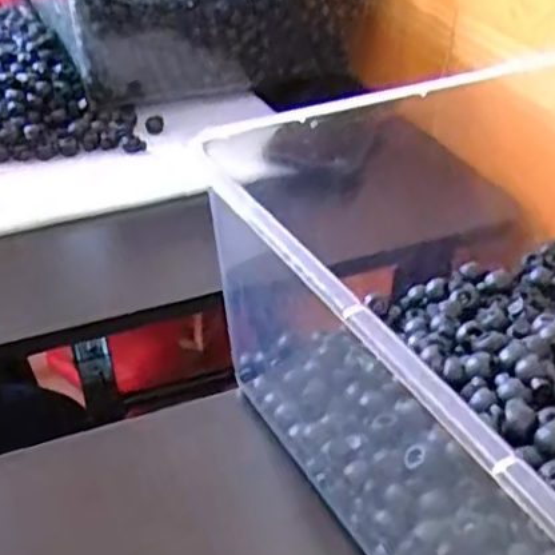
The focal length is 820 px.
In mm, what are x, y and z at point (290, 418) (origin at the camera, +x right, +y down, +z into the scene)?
(6, 72, 424)

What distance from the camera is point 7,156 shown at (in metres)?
0.643

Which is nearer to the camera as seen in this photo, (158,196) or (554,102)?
(554,102)

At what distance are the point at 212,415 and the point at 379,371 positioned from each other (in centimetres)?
9.4

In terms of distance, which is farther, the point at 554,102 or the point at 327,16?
the point at 327,16

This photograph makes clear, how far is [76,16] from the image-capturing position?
2.261 feet

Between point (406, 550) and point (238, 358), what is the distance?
0.510 ft

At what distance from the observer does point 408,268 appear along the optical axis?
611 millimetres

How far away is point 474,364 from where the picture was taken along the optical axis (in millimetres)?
406

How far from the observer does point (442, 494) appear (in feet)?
1.126

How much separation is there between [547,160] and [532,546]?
1.064ft

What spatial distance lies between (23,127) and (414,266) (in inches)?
13.00

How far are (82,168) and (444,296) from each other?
0.321 meters

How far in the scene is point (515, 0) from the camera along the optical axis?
2.081 feet

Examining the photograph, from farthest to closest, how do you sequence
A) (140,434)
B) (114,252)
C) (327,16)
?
(327,16)
(114,252)
(140,434)

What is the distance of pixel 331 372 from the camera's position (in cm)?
44.7

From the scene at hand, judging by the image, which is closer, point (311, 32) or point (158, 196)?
point (158, 196)

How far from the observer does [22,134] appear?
0.654 m

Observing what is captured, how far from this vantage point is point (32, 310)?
0.585 meters

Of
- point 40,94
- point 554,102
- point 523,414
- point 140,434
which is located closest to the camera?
point 523,414

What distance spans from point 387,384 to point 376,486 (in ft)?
0.234

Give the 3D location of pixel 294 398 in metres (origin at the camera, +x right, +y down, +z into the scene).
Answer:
(0.008, 0.063, 0.429)

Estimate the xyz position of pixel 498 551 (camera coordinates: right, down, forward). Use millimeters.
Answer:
(82, 103, 316)
